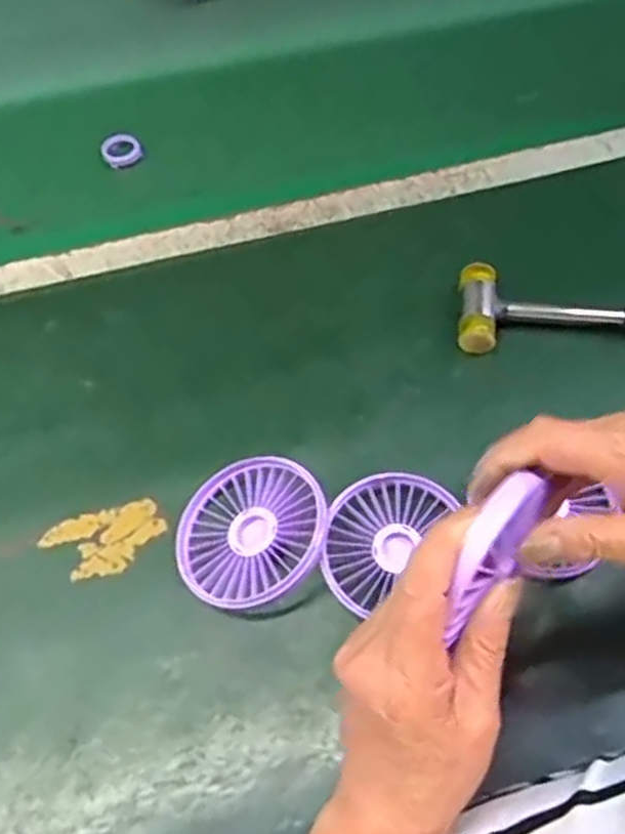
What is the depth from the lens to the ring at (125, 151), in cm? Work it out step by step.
Edge pixels: (100, 152), (145, 152)
True size parallel to the image plane ≈ 3.5 cm
Apparent size = 145 − 100 = 45 px
Focal length ≈ 800 px
Depth = focal length × true size / apparent size = 800 × 3.5 / 45 = 62.2 cm
